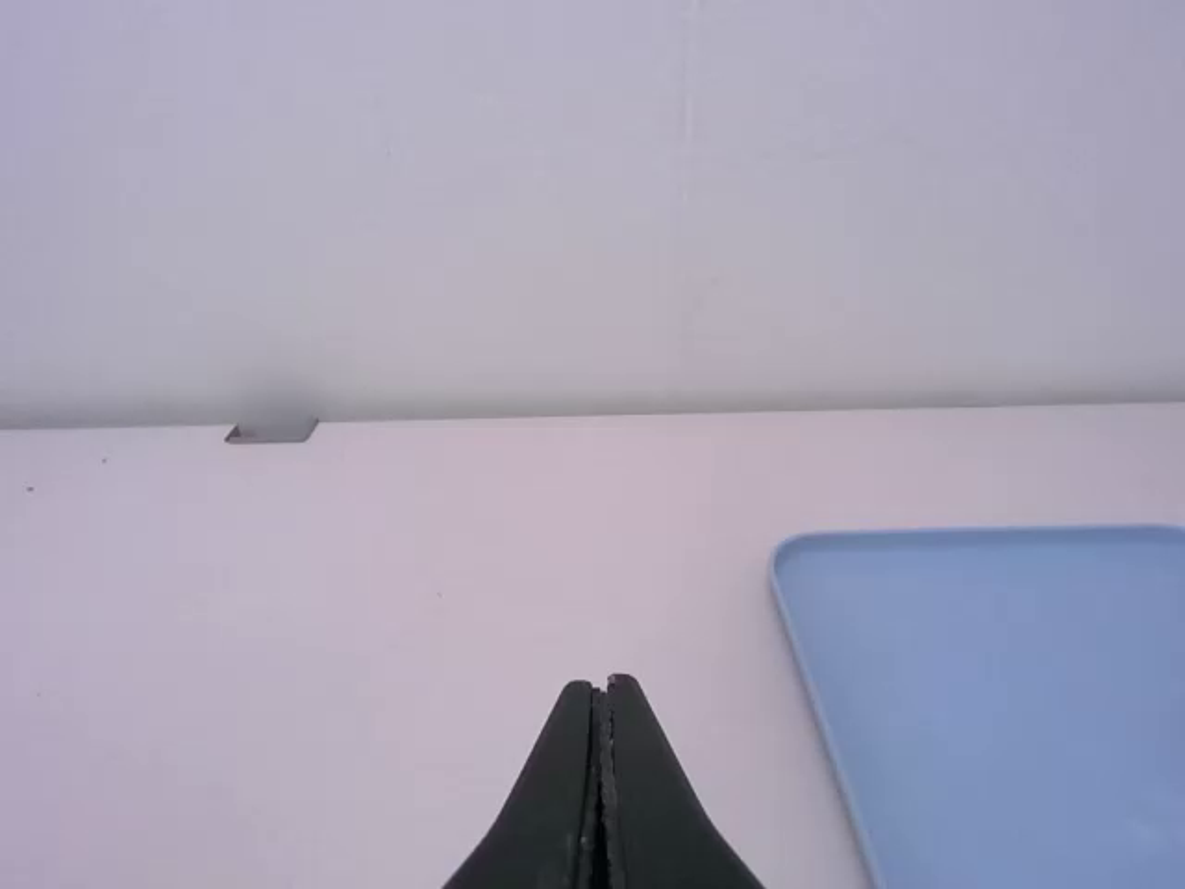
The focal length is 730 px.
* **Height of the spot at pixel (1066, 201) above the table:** 16 cm
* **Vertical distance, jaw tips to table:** 20 cm
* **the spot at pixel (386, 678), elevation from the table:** 0 cm
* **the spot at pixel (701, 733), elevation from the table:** 0 cm
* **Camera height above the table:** 28 cm
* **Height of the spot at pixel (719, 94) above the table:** 23 cm
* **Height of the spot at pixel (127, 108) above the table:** 23 cm
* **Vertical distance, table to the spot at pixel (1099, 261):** 11 cm
